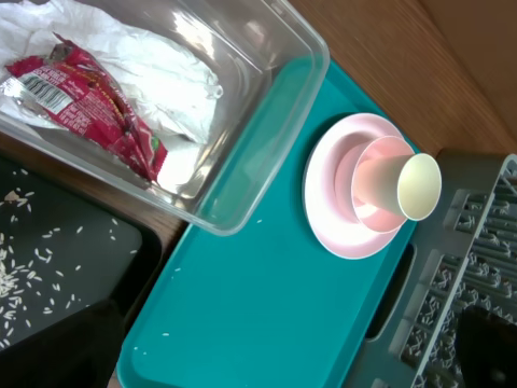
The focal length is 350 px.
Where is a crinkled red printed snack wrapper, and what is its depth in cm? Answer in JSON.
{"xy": [60, 85], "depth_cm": 24.1}
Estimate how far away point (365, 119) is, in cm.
43.6
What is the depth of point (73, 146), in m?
0.27
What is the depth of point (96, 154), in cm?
28.4
